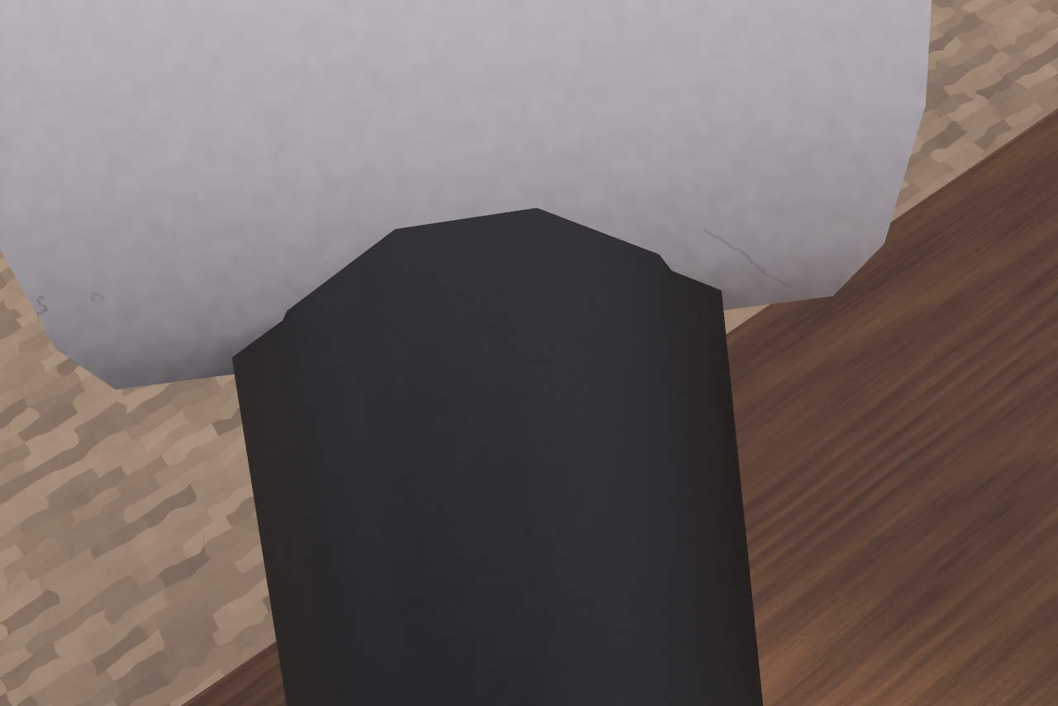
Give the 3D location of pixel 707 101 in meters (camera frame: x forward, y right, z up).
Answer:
(0.099, 0.016, 0.023)

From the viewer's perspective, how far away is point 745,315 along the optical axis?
128.8 cm

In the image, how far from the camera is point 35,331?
4.197ft

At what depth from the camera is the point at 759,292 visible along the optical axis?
12.6cm

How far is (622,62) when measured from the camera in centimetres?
9.7

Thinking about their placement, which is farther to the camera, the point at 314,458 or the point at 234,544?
the point at 234,544

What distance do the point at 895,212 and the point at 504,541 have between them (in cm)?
134.9

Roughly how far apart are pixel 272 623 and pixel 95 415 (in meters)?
0.33

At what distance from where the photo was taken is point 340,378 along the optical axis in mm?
109

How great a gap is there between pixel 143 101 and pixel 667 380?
5.7 cm

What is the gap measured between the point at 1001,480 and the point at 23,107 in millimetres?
353

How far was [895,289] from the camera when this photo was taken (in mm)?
408

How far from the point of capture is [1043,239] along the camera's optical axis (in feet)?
1.38

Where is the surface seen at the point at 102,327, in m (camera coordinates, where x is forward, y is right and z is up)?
(0.108, -0.043, 0.003)

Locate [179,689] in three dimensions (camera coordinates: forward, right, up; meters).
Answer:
(1.082, -0.350, -0.338)

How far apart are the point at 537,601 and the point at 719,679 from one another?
0.03 meters

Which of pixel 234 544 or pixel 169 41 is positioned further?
pixel 234 544

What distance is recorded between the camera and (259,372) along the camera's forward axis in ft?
0.38

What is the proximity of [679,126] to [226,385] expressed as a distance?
1202 mm

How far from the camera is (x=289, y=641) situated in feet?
0.40
